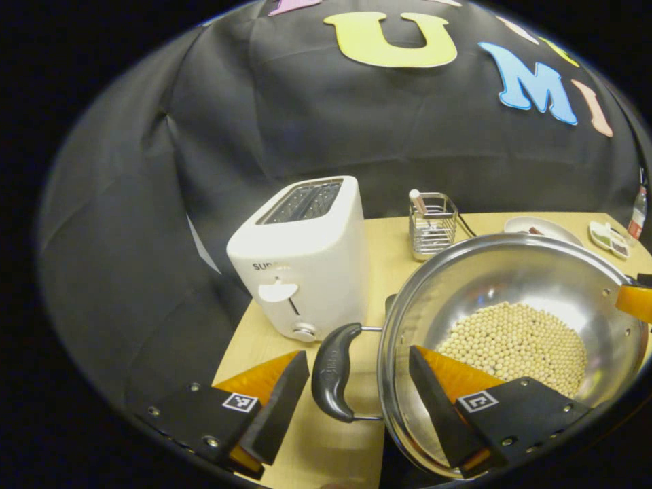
Camera distance of the pot at column 509, row 299? In cm, please.
18.1
camera to the toaster at column 302, row 258 longer than camera to the spot at column 237, row 311? Reply YES or NO.
NO
Estimate the true distance between the spot at column 487, row 394 and the toaster at column 302, row 258. In cm, please.
16.4
What's the spatial distance between the pot at column 509, row 299 and the spot at column 237, row 311? In cm, please.
68.9
So how far away from us is the spot at column 524, row 184 in this picture? In cm, please.
41.8
Report the depth value at the spot at column 437, row 121. In cm, please.
40.2
From where the camera stands, is the spot at column 453, row 379 or the spot at column 494, row 171 closer?
spot at column 453, row 379
How far does the camera sit from the spot at column 336, row 250? In cm, please.
18.4
